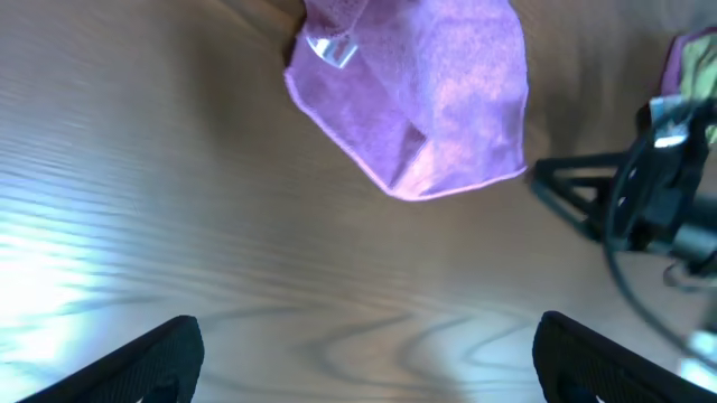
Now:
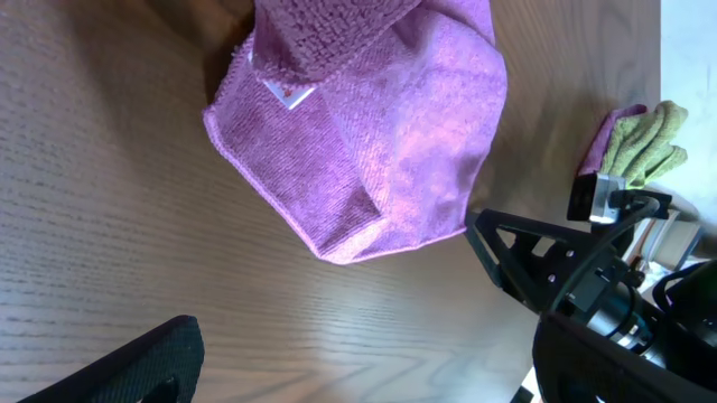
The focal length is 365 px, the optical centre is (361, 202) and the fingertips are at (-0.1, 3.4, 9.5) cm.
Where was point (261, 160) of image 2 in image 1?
[330, 115]
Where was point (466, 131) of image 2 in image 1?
[497, 74]
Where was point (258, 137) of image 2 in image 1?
[325, 97]
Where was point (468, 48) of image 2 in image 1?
[469, 0]
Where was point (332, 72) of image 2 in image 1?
[354, 17]
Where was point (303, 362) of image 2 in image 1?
[398, 301]
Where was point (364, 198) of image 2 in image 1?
[414, 132]
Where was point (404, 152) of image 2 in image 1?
[444, 100]
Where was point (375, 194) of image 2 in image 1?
[424, 129]
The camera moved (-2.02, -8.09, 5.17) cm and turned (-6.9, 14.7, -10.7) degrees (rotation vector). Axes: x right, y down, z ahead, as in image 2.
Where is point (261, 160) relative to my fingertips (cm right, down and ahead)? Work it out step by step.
Match in image 1: (330, 115)
Lens distortion: small
Corrected for the turn = (330, 115) rotated by (6.9, -14.7, 10.7) degrees = (252, 47)
Disparity in y = 47 - 160 = -113 px
Pixels from centre = 47 - 202 = -155 px
Depth = (focal length · move down - pixels from centre · move ahead) / disparity = (365 · (-8.09) - (-155) · 5.17) / (-113) = (-2952.85 - (-801.35)) / (-113) = -2151.5 / (-113) = 19.0 cm
Right of the camera = (x - centre x) · depth / focal length = (261 - 361) · 19.0 / 365 = -5.2 cm
Down from the camera = (y - centre y) · depth / focal length = (160 - 202) · 19.0 / 365 = -2.2 cm
Offset = (right, down, depth) - fingertips = (-5.2, -2.2, 19.0) - (-0.1, 3.4, 9.5) = (-5.1, -5.6, 9.5) cm
If I closed now, would that point be between the fingertips? no
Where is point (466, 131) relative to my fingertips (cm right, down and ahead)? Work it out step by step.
Match in image 1: (497, 74)
Lens distortion: small
Corrected for the turn = (497, 74) rotated by (6.9, -14.7, 10.7) degrees = (426, 52)
Disparity in y = 52 - 131 = -79 px
Pixels from centre = 52 - 202 = -150 px
Depth = (focal length · move down - pixels from centre · move ahead) / disparity = (365 · (-8.09) - (-150) · 5.17) / (-79) = (-2952.85 - (-775.5)) / (-79) = -2177.35 / (-79) = 27.6 cm
Right of the camera = (x - centre x) · depth / focal length = (466 - 361) · 27.6 / 365 = 7.9 cm
Down from the camera = (y - centre y) · depth / focal length = (131 - 202) · 27.6 / 365 = -5.4 cm
Offset = (right, down, depth) - fingertips = (7.9, -5.4, 27.6) - (-0.1, 3.4, 9.5) = (8.0, -8.8, 18.1) cm
If I closed now, would that point be between the fingertips? no
